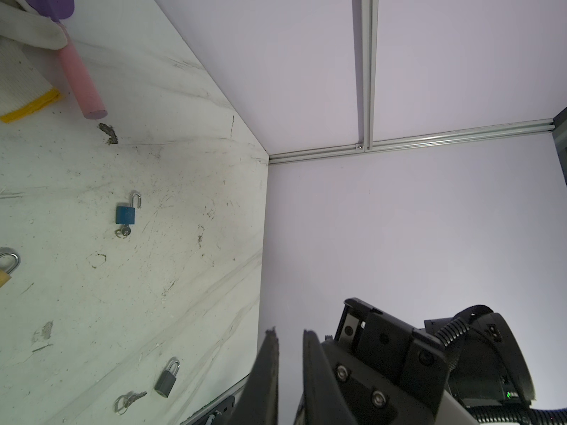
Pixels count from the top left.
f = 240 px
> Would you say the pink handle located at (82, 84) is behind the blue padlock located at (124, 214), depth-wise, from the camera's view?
no
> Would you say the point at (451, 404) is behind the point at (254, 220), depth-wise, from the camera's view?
no
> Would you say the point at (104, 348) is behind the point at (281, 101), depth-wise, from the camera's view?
no
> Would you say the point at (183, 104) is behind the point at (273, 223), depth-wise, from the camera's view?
no
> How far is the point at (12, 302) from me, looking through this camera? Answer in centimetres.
approximately 26.1cm
